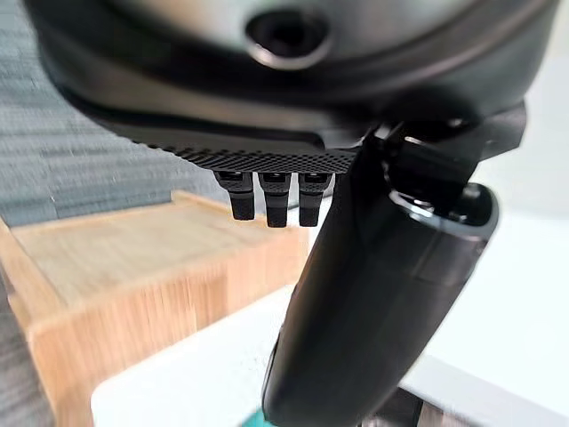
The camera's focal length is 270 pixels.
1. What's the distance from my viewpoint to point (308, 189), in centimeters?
15.2 centimeters
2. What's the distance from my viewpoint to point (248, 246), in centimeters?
40.2 centimeters
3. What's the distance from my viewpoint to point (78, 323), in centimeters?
26.0 centimeters
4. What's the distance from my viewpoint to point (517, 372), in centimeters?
38.4 centimeters
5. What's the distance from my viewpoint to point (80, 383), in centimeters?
27.0 centimeters
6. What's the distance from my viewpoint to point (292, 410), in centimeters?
7.6 centimeters
